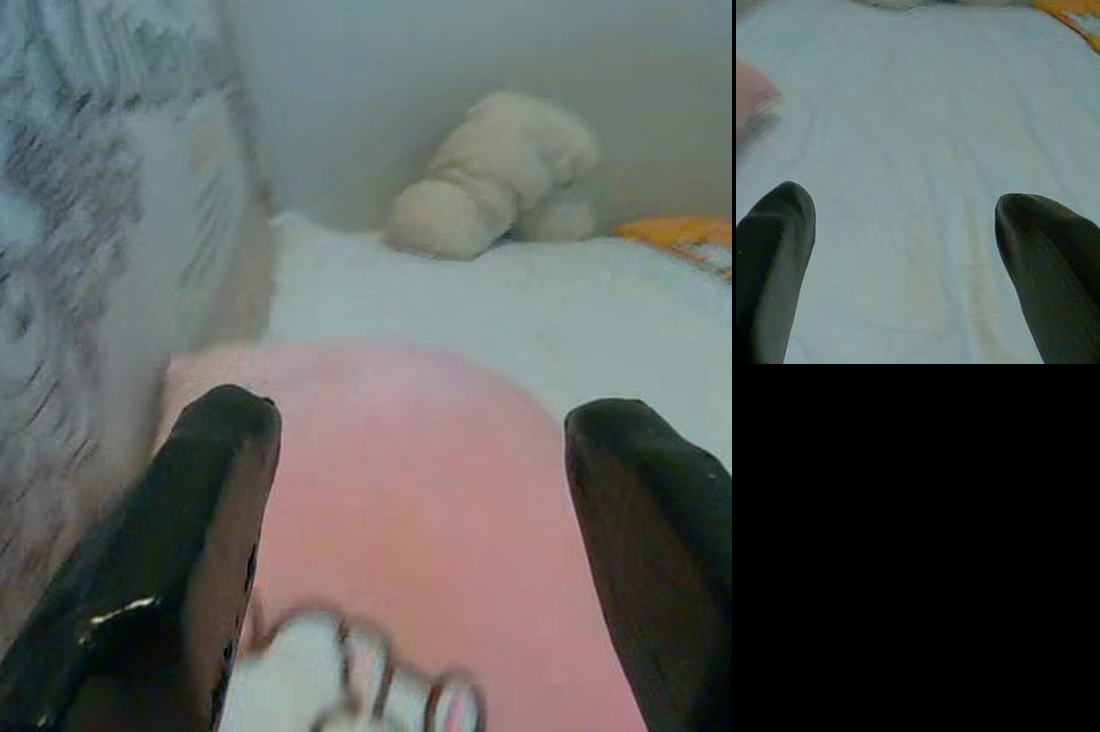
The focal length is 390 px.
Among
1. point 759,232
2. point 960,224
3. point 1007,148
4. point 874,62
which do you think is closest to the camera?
point 759,232

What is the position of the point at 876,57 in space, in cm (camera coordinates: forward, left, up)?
(64.0, 6.9, 21.0)

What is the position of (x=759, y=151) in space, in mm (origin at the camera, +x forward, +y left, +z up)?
(383, 164, 31)

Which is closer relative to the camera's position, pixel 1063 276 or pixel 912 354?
pixel 1063 276

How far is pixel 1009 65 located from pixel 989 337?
1.808 ft

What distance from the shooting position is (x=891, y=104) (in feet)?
1.679

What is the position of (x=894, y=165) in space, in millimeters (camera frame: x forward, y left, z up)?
(400, 25, 17)

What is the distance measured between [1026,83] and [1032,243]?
0.601 meters

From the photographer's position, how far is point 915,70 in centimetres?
61.9

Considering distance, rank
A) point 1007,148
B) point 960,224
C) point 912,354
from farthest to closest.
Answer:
point 1007,148
point 960,224
point 912,354

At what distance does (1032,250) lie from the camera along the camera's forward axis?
0.086 meters

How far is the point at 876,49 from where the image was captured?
675mm

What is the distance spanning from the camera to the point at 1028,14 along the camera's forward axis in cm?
99.5

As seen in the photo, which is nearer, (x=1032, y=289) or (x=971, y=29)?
(x=1032, y=289)

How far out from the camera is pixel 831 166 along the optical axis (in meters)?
0.380

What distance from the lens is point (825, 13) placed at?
0.801m

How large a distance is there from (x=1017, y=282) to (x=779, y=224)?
5.8 cm

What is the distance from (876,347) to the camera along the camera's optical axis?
0.244 meters

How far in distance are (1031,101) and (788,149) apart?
1.213 ft

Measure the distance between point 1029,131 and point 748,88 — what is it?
0.344 meters

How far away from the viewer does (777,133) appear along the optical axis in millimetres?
413

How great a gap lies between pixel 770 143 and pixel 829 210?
0.124 meters

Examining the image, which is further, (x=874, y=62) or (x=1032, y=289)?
(x=874, y=62)
